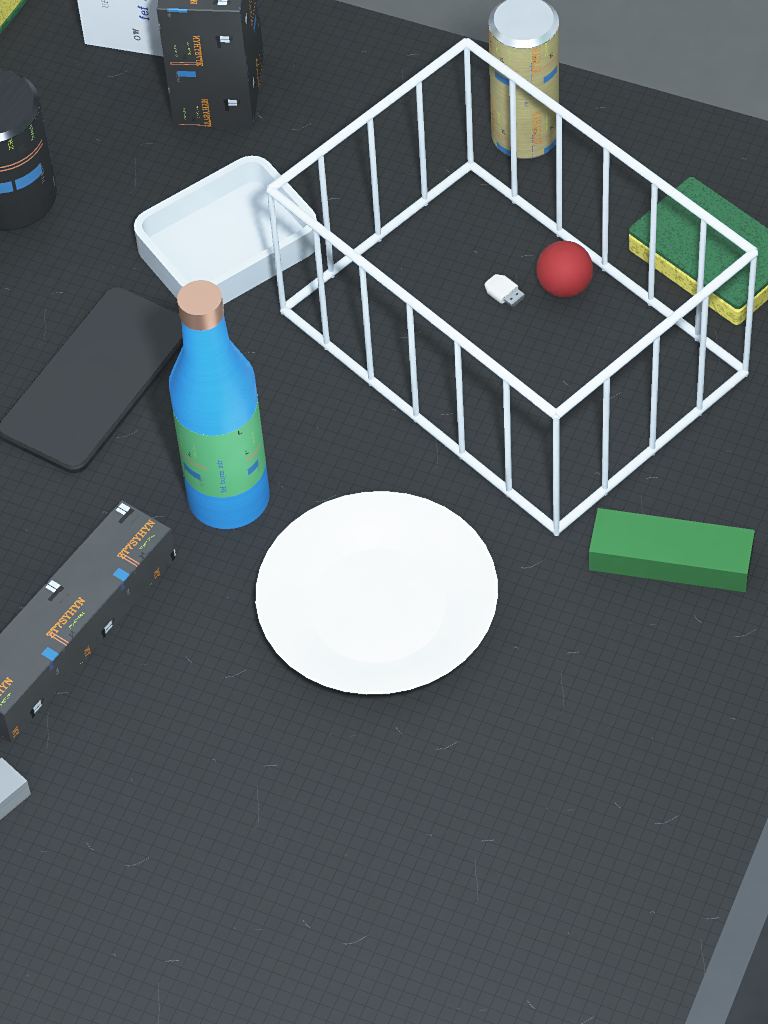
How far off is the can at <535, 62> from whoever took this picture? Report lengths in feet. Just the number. 8.0
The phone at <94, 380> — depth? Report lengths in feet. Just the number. 8.0
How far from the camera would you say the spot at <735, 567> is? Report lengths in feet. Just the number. 7.5
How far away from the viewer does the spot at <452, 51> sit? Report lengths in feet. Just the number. 7.9
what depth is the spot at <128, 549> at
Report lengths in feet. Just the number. 7.6
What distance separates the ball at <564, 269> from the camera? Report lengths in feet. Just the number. 8.0
